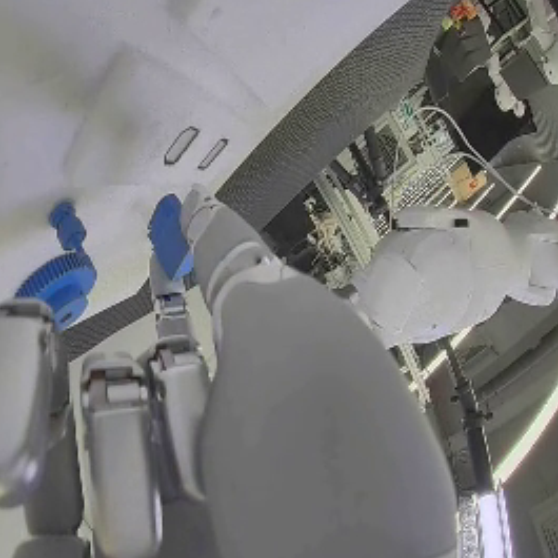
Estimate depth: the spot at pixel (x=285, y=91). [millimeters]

Around 195 mm

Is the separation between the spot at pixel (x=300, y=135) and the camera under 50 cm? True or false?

True

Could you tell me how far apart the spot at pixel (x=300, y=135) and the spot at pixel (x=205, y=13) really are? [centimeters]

Around 25.0 cm

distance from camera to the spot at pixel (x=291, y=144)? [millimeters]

Around 334 mm

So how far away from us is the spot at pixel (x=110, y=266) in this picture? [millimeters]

Around 214 mm

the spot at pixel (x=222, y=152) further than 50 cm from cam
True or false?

False

